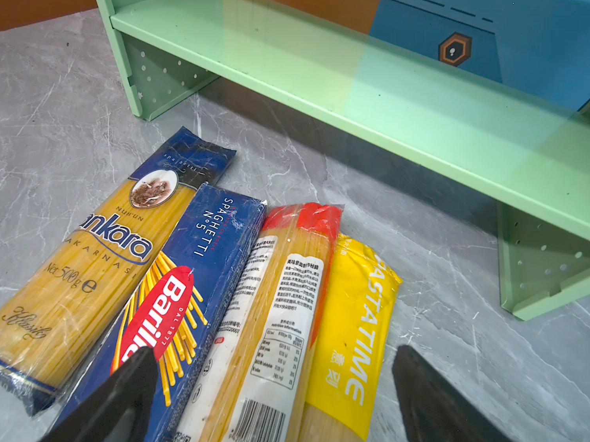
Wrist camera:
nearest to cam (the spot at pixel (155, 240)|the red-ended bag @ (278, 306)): The red-ended bag @ (278, 306)
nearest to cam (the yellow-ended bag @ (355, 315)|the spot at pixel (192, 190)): The yellow-ended bag @ (355, 315)
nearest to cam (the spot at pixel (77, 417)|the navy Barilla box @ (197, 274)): The spot at pixel (77, 417)
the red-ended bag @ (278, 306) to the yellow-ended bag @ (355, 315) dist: 6.8 centimetres
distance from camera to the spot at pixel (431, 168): 21.6 centimetres
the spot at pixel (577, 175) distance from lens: 23.1 centimetres
